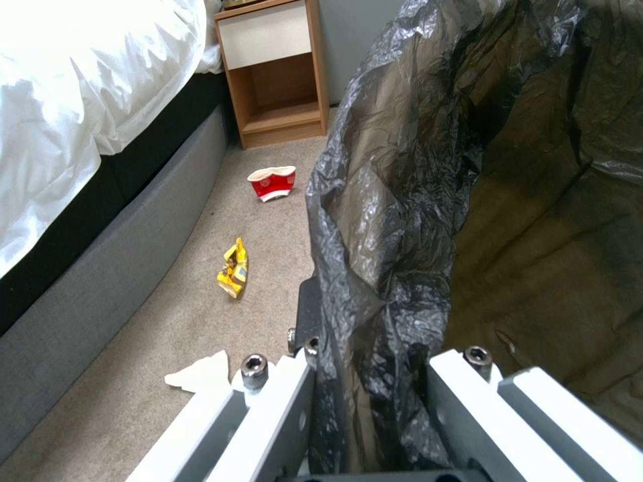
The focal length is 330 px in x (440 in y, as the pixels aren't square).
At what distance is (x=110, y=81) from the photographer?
722 mm

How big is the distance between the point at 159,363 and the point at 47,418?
20.8 cm

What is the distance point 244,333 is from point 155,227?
0.353m

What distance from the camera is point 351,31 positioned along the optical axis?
4.958ft

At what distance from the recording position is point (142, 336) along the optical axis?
736 mm

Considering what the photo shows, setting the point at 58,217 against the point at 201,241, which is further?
the point at 201,241

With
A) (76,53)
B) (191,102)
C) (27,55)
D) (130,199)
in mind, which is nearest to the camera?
(27,55)

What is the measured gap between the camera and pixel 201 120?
1145 millimetres

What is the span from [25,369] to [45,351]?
0.034 m

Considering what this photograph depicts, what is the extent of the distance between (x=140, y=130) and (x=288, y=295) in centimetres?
50.7

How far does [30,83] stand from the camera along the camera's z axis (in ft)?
1.606

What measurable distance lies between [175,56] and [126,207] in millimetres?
377

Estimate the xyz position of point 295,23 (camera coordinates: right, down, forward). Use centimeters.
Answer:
(-9.5, -63.6, 124.2)

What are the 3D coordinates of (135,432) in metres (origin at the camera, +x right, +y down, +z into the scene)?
(-0.324, 0.248, 0.565)

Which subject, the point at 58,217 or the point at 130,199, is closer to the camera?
the point at 58,217

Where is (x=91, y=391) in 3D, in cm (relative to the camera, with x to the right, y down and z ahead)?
(-46.0, 22.3, 64.6)

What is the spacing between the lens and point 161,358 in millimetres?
686

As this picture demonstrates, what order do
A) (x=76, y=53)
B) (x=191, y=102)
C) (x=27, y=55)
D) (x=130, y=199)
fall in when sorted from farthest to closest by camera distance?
(x=191, y=102) → (x=130, y=199) → (x=76, y=53) → (x=27, y=55)

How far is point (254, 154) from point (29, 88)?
878 millimetres

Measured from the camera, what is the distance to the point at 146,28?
0.870 metres

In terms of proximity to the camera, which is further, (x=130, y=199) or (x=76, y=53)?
(x=130, y=199)

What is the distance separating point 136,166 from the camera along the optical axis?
84.6 cm

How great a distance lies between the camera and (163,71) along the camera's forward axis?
909mm
